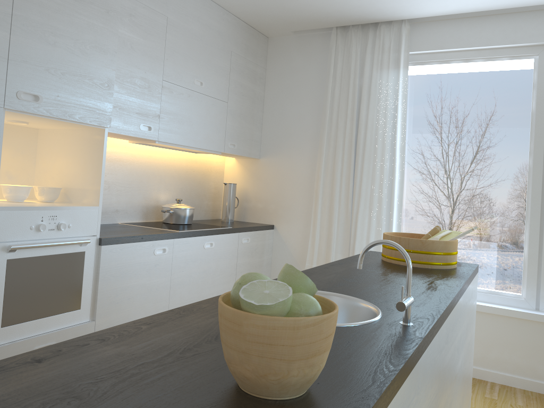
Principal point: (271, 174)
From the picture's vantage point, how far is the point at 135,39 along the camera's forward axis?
296 cm

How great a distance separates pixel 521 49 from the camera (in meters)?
3.49

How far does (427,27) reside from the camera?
3.76 m

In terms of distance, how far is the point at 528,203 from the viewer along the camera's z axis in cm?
343

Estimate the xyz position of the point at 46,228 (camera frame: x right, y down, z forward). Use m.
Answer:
(-1.09, 0.26, 2.26)

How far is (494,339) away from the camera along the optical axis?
3.41 m

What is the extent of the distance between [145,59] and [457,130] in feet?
7.89

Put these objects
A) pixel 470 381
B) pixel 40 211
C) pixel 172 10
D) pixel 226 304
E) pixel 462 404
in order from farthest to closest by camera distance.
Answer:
pixel 172 10 > pixel 470 381 > pixel 40 211 > pixel 462 404 > pixel 226 304

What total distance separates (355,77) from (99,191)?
234 cm

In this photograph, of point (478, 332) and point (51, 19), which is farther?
point (478, 332)

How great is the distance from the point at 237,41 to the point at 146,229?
1.81m

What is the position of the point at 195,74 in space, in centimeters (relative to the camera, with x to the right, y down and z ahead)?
(-57, -75, 351)

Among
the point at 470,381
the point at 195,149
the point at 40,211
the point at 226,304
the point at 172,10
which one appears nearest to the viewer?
the point at 226,304

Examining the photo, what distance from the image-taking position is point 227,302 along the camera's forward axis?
842mm

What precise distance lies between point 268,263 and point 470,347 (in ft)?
7.11

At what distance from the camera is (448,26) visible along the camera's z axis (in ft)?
12.1

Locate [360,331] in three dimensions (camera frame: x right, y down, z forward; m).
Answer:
(0.22, 0.38, 1.15)

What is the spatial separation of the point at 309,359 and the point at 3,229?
1.84 meters

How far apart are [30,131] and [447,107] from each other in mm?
2996

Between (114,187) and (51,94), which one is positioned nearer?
(51,94)

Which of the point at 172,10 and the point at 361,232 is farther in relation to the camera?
the point at 361,232

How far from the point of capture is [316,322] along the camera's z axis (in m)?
0.72

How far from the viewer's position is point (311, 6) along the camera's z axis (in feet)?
11.9
